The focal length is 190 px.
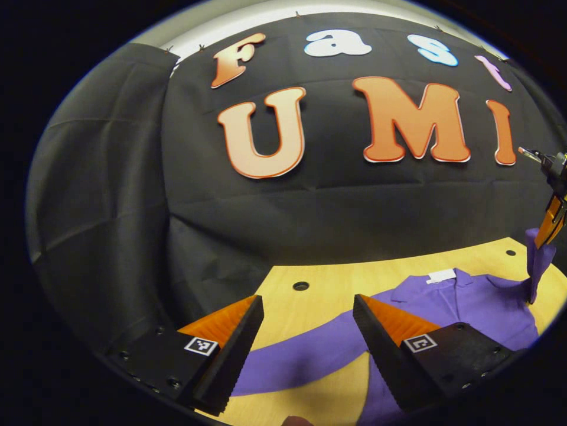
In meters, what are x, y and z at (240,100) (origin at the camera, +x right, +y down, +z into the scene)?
(-0.175, -0.471, 0.573)

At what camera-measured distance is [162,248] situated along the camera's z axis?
0.709m

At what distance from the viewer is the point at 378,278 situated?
536 millimetres

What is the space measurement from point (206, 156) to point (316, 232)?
53.9cm

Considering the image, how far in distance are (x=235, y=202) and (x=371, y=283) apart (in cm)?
57.8

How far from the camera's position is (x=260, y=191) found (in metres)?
0.659

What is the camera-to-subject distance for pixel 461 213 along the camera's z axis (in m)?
0.460

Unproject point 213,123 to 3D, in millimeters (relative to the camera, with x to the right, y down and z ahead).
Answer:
(-285, -396, 632)

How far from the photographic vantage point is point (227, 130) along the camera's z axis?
2.043 ft

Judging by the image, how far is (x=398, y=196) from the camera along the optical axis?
0.523 m

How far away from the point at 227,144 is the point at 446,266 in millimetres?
941

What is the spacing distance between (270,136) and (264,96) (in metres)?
0.183

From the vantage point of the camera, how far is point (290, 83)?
50.2 centimetres

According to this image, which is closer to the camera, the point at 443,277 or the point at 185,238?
the point at 443,277

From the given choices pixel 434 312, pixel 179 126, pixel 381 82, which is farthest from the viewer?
pixel 179 126

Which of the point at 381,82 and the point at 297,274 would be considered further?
the point at 297,274

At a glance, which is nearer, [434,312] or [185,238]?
[434,312]

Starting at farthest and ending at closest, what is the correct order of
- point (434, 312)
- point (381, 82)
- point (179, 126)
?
point (179, 126)
point (381, 82)
point (434, 312)

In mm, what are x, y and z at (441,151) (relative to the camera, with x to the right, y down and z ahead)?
(485, -229, 407)

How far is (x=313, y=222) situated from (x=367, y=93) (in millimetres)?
529

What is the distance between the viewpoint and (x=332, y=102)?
18.99 inches

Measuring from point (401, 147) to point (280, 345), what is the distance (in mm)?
684

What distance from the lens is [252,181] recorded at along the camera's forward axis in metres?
0.654
